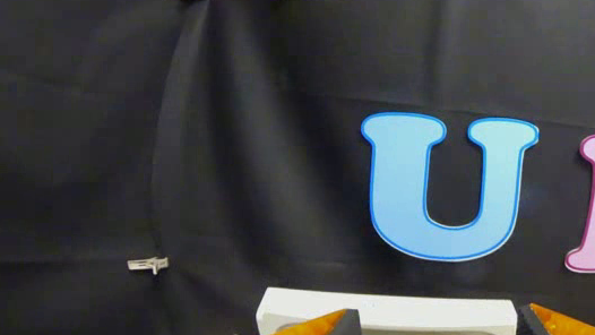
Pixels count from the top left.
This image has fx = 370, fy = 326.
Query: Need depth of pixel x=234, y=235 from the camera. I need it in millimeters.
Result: It's about 779 mm away.
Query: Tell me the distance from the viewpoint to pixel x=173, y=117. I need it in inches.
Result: The camera is 33 in from pixel x=173, y=117.
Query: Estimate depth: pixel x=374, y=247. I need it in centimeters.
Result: It's 66 cm away.
